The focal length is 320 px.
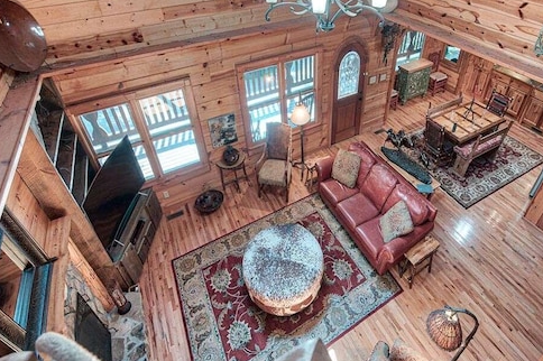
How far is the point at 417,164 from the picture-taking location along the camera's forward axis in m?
5.91

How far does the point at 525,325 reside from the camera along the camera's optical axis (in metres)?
3.60

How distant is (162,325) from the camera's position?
4.15m

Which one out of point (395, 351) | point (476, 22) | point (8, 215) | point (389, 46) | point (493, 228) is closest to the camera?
point (8, 215)

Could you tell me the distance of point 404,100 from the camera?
7.62 meters

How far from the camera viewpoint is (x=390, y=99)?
23.6 ft

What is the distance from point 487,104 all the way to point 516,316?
557 cm

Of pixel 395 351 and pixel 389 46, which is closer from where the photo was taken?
pixel 395 351

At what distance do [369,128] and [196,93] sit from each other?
153 inches

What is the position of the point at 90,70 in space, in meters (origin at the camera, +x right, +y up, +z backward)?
(-2.15, 1.34, -3.97)

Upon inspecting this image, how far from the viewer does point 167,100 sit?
459 centimetres

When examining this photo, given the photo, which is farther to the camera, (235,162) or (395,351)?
(235,162)

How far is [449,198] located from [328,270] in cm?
255

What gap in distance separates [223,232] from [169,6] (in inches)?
127

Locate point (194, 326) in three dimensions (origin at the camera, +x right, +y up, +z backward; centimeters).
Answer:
(-90, -175, -409)

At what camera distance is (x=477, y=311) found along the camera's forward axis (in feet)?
12.3

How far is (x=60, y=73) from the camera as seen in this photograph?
376 centimetres

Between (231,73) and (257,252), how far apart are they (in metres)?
2.60

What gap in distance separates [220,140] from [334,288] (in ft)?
9.33

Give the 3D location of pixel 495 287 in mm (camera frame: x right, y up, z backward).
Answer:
(2928, -1396, -3964)

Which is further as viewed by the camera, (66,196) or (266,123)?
(266,123)

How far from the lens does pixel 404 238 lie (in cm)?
394

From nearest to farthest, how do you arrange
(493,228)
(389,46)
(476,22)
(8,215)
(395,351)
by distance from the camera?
(8,215) < (395,351) < (476,22) < (493,228) < (389,46)
